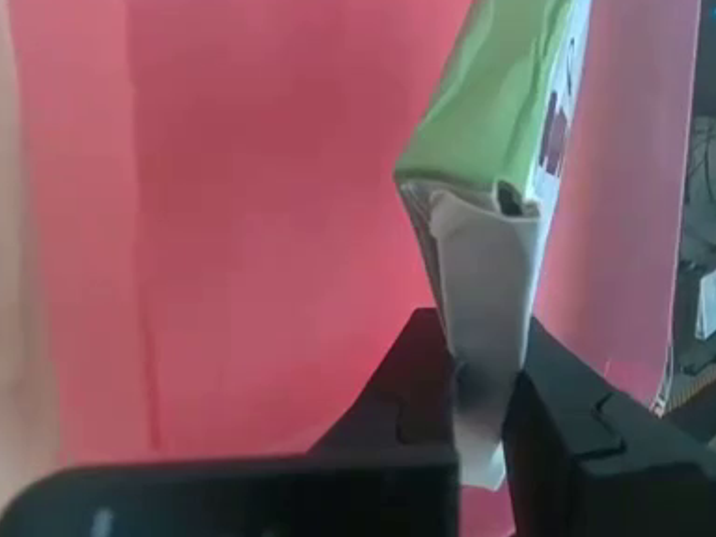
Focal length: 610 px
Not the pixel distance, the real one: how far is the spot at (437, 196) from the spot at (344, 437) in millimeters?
roughly 28 mm
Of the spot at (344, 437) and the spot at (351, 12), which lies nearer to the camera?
It's the spot at (344, 437).
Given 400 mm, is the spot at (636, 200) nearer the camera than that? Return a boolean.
True
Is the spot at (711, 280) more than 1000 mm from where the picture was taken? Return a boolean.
True
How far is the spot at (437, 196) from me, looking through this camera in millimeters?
67 mm.
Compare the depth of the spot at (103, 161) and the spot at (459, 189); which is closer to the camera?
Should be the spot at (459, 189).
